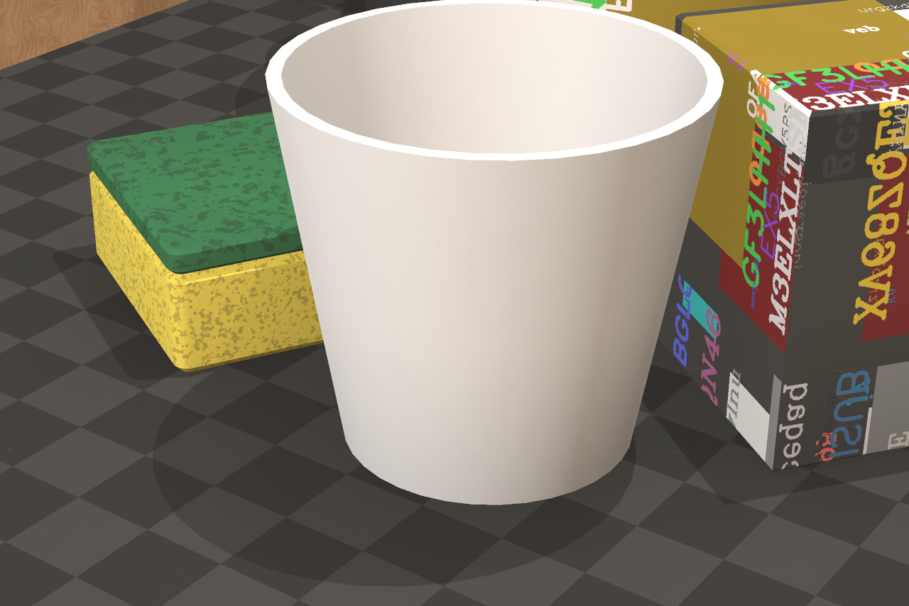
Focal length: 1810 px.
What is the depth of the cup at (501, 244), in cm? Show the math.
Physical span: about 7.5 cm
Opposite edges: (312, 287), (692, 202)
Apparent span = sqrt((692 - 312)^2 + (287 - 202)^2) = 389 px
Distance = focal length * physical span / apparent span = 1810 * 7.5 / 389 = 34.9 cm
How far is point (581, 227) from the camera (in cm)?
32.0
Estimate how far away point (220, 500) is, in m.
0.357
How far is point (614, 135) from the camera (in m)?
0.380
